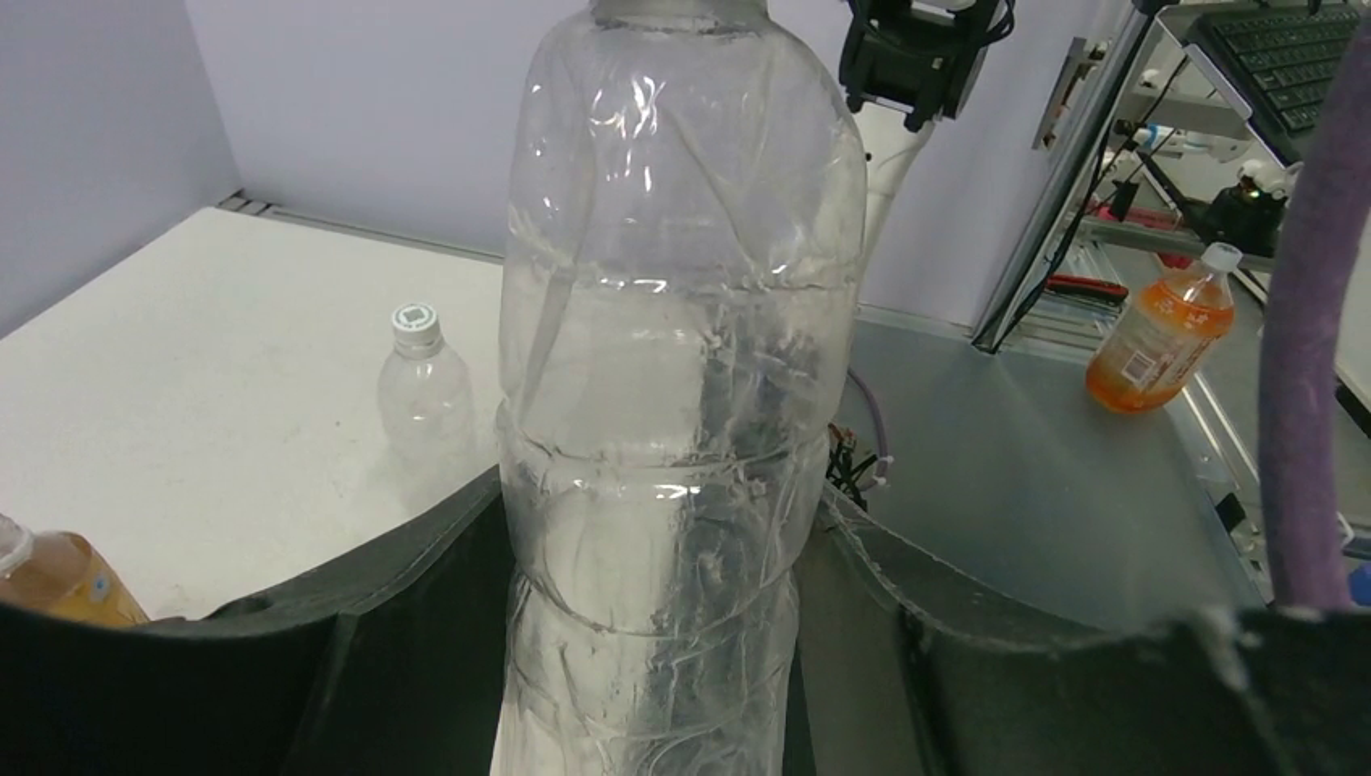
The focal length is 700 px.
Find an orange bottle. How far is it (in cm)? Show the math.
Location: (1177, 319)
Opposite edges: (1135, 299), (1203, 353)
Apparent span = √((1203 − 1135)² + (353 − 299)²) = 87 px
Actual span ≈ 8.7 cm
Depth = focal length × actual span / apparent span = 700 × 8.7 / 87 = 70.0 cm
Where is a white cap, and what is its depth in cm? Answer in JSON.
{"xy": [1221, 257], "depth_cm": 71.4}
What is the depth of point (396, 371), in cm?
48.0
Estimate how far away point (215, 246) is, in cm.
85.0
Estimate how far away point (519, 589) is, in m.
0.120
